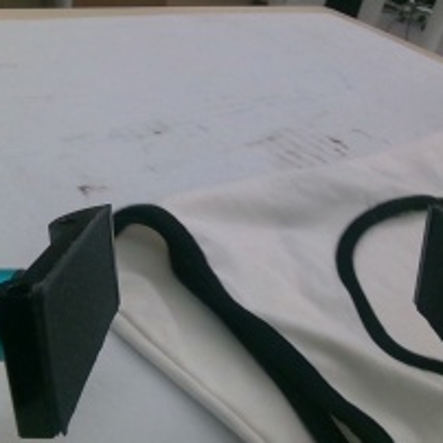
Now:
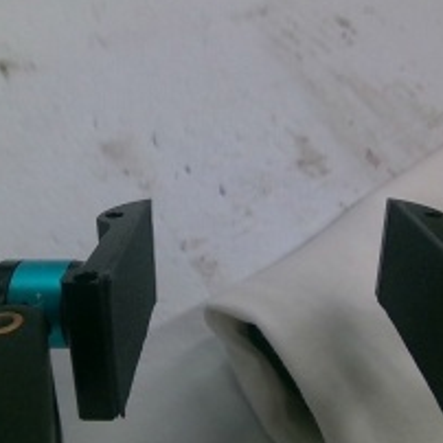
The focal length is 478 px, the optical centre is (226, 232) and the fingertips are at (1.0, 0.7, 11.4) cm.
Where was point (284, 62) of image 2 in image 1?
[288, 172]
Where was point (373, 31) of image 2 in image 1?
[362, 145]
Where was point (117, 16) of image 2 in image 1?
[160, 150]
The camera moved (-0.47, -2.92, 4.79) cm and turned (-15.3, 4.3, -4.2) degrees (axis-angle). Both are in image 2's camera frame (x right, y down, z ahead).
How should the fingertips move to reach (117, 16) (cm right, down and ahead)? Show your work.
Match in image 1: (160, 150)
Lens distortion: small, but the parallax is too slight for a reliable depth
Depth ~ 20.5 cm
Right of the camera = (x - centre x) * depth / focal length = (117 - 226) * 20.5 / 478 = -4.7 cm
Down from the camera = (y - centre y) * depth / focal length = (16 - 232) * 20.5 / 478 = -9.3 cm
From the fingertips = (right, down, depth) - fingertips = (-4.7, -9.3, 20.5) - (1.0, 0.7, 11.4) = (-5.7, -10.0, 9.1) cm
Between the fingers? no
